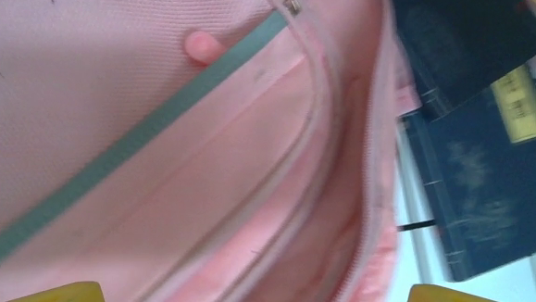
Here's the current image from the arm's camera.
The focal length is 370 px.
Which way the bag at <177, 111> moves to reach the blue book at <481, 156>, left or right in the image: right.
the depth move for the bag at <177, 111> to reach the blue book, relative to the camera, is farther
